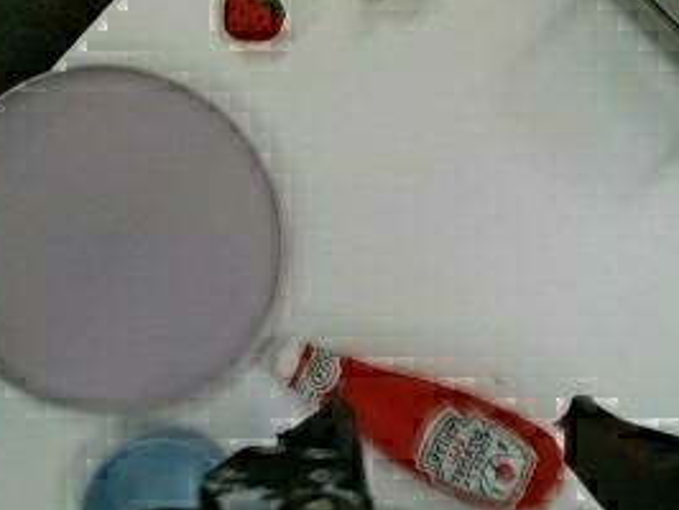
Question: How long would the Ketchup be if I held it up to a ruler?
Answer: About 21.5 centimeters, I think.

Question: To grasp the Ketchup, what opening width is needed?
Answer: Best guess: 6.0 centimeters.

Question: Quick one: depth of the Ketchup?
Answer: 53.7 centimeters or so.

